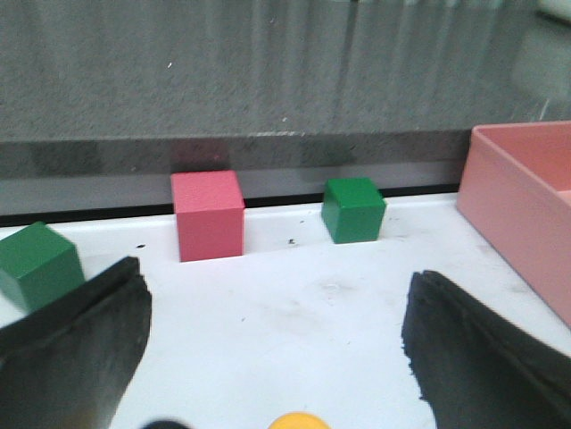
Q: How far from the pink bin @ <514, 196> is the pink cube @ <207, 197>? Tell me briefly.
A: Roughly 292 mm in a straight line.
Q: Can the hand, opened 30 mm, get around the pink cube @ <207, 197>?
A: no
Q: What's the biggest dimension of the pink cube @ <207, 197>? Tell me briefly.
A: About 82 mm.
